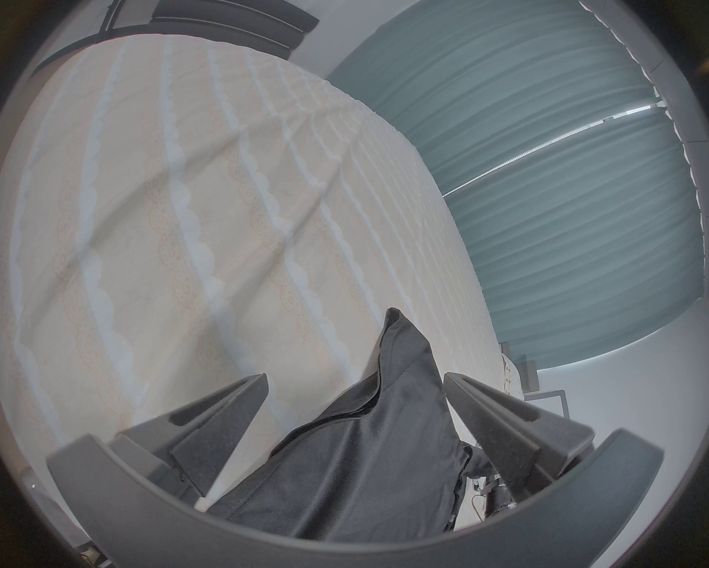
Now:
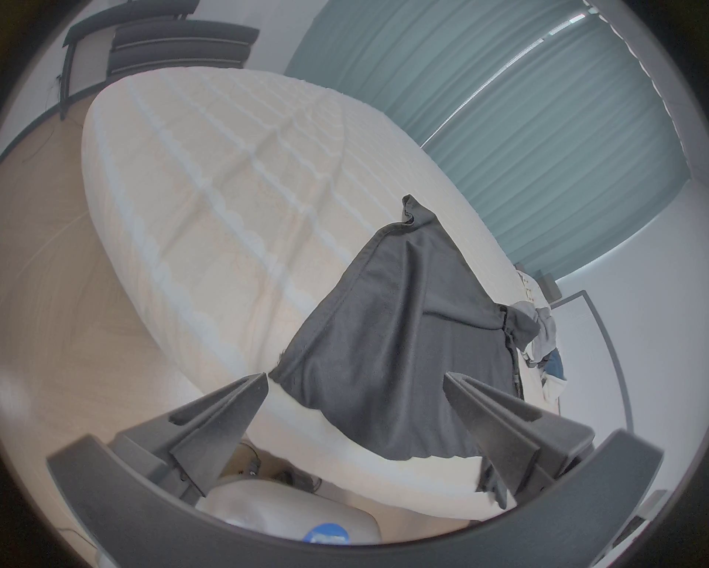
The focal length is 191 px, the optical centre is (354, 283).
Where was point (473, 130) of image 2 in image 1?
[504, 196]
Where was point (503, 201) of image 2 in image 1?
[510, 278]
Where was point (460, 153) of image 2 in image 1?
[483, 215]
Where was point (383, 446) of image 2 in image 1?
out of view
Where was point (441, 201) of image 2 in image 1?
[447, 288]
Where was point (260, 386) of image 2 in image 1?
on the gripper
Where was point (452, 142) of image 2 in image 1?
[479, 202]
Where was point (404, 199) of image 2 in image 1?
[389, 315]
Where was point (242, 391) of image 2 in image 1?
on the gripper
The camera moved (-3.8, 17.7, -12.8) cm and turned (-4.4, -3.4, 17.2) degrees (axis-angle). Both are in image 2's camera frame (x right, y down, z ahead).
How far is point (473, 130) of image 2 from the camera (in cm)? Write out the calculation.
Match in image 1: (504, 196)
Lens distortion: too large to triangulate
Depth ≈ 102.3 cm
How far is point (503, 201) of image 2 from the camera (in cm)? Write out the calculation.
Match in image 1: (510, 278)
Lens distortion: too large to triangulate
Depth ≈ 120.5 cm
